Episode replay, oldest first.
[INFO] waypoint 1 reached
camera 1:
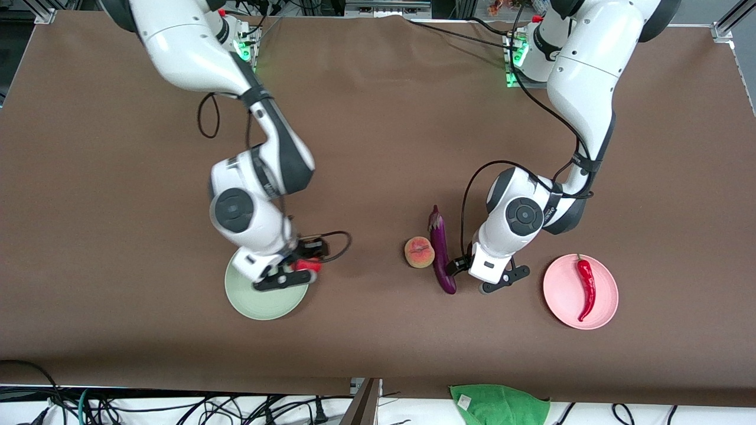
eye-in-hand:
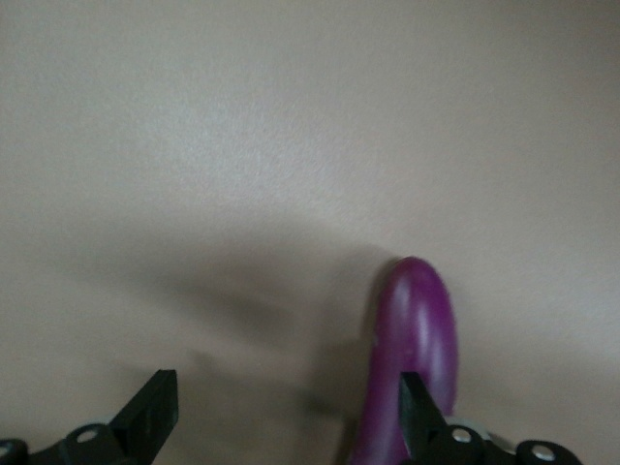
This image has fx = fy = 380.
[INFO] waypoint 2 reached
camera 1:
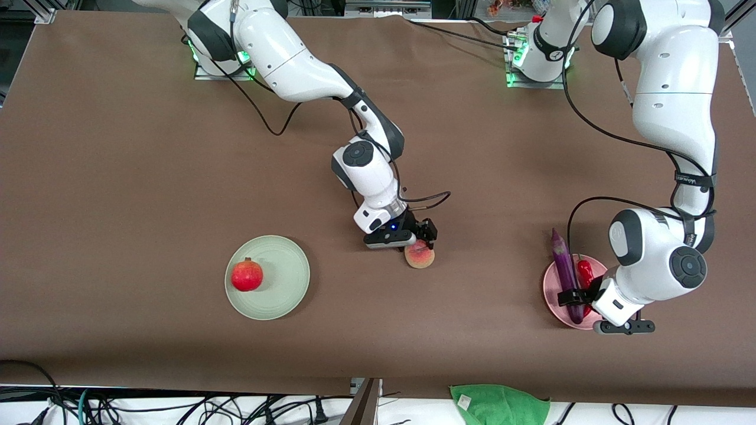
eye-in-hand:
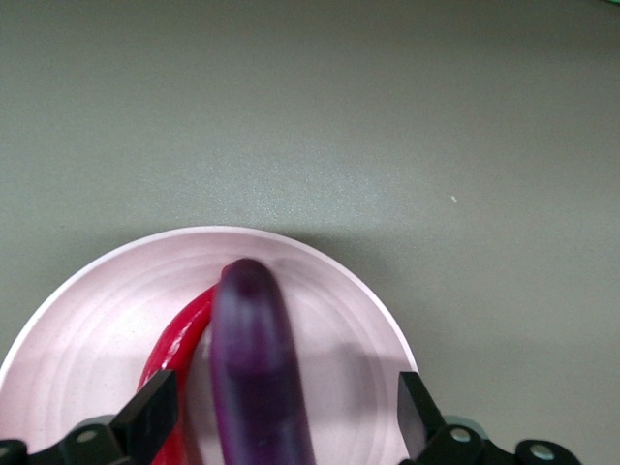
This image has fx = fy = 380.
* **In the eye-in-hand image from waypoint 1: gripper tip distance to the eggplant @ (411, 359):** 2 inches
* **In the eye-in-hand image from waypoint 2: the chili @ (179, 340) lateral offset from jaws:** left by 2 inches
